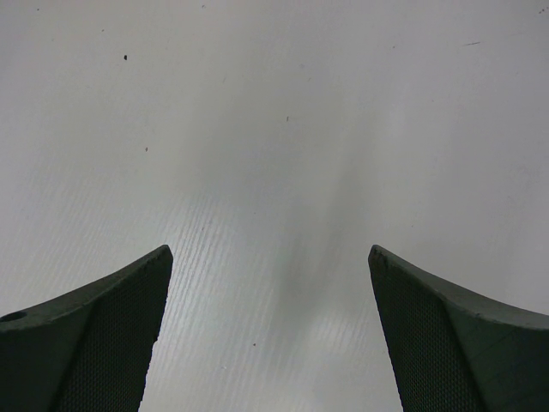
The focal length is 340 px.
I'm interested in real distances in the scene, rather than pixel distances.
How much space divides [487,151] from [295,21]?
0.188 metres

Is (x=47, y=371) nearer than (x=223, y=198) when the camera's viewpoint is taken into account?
Yes

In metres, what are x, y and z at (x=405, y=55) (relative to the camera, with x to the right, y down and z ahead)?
(0.108, -0.124, 0.272)

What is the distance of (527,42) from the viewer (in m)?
0.266

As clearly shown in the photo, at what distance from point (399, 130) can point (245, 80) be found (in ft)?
0.431

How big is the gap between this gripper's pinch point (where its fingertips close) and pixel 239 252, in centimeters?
11.2

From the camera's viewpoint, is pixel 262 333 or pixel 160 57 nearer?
pixel 262 333

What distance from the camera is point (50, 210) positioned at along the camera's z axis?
0.275 meters

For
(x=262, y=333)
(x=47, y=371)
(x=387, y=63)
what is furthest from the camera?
(x=387, y=63)

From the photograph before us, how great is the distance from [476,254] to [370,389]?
0.409 ft

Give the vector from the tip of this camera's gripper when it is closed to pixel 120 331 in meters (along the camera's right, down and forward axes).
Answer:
(-0.043, 0.016, -0.050)

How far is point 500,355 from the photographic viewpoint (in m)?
0.063

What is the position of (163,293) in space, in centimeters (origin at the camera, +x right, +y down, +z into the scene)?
(-4.5, 3.5, 13.6)

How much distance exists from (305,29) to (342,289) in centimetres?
21.5

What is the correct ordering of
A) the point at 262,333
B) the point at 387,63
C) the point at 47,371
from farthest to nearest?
1. the point at 387,63
2. the point at 262,333
3. the point at 47,371

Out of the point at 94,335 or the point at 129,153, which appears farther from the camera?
the point at 129,153

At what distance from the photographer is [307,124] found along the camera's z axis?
269 millimetres

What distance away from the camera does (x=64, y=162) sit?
280 mm

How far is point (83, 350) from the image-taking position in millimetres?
80

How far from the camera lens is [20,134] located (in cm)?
28.7

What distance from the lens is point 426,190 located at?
0.835ft

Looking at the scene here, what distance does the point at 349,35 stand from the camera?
0.913 feet

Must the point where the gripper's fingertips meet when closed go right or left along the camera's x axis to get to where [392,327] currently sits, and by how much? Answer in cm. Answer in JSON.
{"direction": "right", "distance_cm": 4.5}

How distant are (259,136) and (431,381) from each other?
21.5 centimetres

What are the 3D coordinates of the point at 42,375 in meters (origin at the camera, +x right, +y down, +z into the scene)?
(-0.046, 0.033, 0.066)

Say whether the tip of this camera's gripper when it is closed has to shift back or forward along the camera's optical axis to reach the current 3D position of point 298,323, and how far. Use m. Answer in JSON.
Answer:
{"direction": "forward", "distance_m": 0.098}

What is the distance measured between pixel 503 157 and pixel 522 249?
70 millimetres
